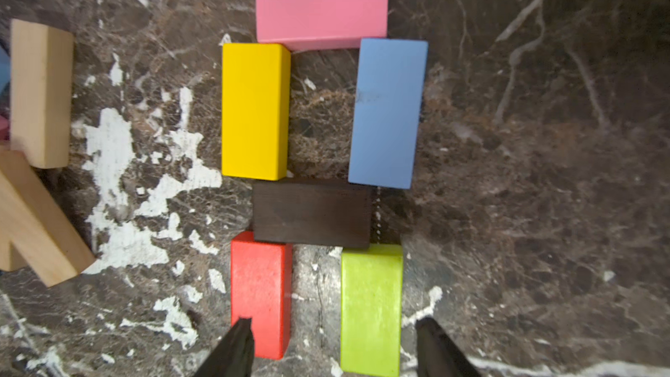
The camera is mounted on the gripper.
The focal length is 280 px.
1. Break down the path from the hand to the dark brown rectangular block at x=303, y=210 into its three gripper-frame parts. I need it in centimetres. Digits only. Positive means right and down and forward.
-1.5, -1.1, +5.4
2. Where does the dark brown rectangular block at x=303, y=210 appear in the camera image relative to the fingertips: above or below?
above
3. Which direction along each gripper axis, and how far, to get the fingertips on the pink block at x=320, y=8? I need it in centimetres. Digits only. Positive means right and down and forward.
-0.7, -9.3, +8.0
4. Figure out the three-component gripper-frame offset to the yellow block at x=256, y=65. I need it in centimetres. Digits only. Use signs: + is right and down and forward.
-3.7, -7.1, +7.8
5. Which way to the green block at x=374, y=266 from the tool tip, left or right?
right
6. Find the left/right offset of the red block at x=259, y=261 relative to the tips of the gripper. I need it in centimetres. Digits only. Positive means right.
-3.9
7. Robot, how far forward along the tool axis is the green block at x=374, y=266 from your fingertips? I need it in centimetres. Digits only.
4.0
